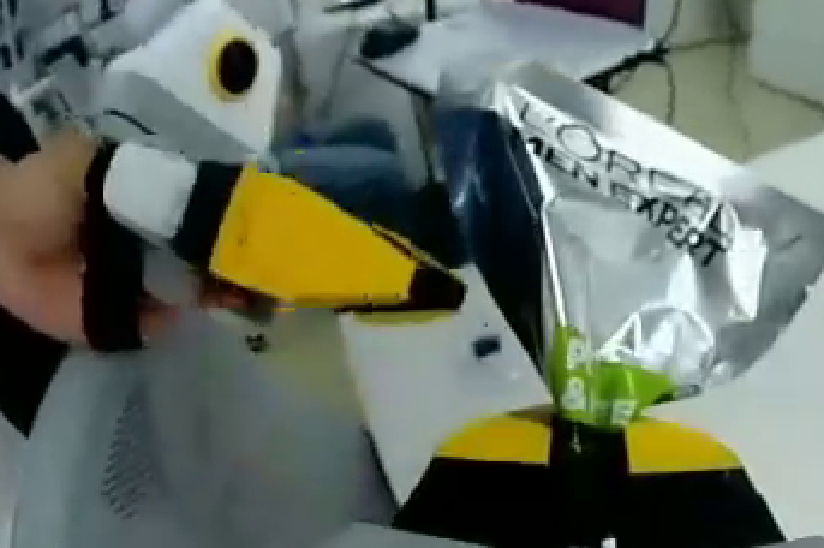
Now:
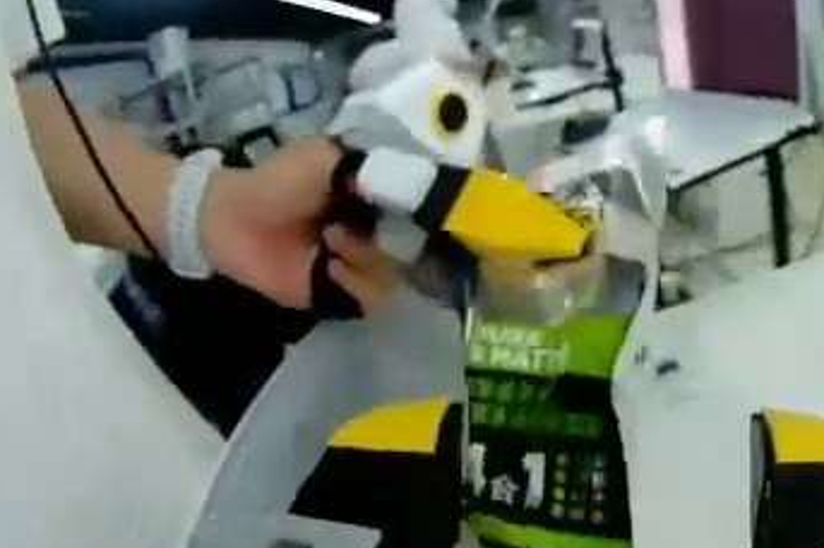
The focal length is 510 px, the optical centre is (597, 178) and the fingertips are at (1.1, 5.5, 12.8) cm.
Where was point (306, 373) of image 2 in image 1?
[72, 425]
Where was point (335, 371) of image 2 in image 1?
[103, 417]
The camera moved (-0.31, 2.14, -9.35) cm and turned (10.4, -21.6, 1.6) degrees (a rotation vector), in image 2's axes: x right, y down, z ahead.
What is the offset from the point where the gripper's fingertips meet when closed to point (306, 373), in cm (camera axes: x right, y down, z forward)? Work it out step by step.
Match in image 1: (72, 425)
Lens distortion: too large to triangulate
Depth ≈ 22.9 cm
Right of the camera ≈ -15.8 cm
Down from the camera ≈ 10.6 cm
Offset = (right, down, depth) - fingertips = (-15.8, 10.6, 22.9) - (1.1, 5.5, 12.8) = (-16.9, 5.1, 10.1) cm
Between the fingers? no
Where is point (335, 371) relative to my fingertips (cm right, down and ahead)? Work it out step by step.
Match in image 1: (103, 417)
Lens distortion: too large to triangulate
Depth ≈ 24.9 cm
Right of the camera ≈ -15.0 cm
Down from the camera ≈ 11.1 cm
Offset = (right, down, depth) - fingertips = (-15.0, 11.1, 24.9) - (1.1, 5.5, 12.8) = (-16.1, 5.6, 12.1) cm
Between the fingers? no
